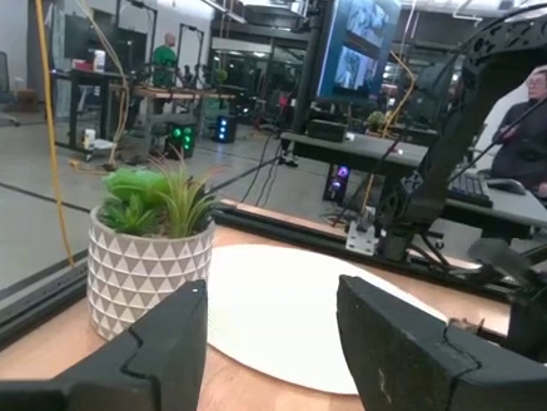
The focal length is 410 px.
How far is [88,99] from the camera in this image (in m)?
4.684

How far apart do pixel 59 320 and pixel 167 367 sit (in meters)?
0.431

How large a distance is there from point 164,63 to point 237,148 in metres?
1.341

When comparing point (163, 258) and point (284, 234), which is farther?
point (284, 234)

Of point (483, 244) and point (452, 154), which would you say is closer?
point (483, 244)

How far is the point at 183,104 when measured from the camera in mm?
5092

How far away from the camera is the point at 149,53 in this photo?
16.373ft

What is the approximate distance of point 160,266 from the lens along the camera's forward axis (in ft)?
1.235

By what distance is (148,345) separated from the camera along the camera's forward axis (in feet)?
0.214

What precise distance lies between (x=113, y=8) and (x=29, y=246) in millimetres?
3666

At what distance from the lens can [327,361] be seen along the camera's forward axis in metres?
0.452

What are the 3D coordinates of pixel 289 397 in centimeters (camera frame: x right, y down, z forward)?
(1.5, 18.5, 38.7)

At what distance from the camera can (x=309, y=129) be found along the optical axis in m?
1.344

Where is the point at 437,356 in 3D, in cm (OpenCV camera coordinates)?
(2.5, 2.3, 6.5)

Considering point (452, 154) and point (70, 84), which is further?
point (70, 84)

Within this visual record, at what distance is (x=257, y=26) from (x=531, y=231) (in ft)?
15.676

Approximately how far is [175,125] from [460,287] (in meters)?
4.490

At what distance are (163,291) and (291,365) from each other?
159 mm

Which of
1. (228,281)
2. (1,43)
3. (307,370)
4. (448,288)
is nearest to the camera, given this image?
(307,370)

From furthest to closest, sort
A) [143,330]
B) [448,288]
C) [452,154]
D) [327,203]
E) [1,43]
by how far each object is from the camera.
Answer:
[1,43] → [327,203] → [448,288] → [452,154] → [143,330]

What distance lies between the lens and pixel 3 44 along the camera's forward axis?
17.085ft

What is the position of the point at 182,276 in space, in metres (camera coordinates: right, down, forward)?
(-0.091, 0.070, 0.394)

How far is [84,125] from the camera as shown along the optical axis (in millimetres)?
4769
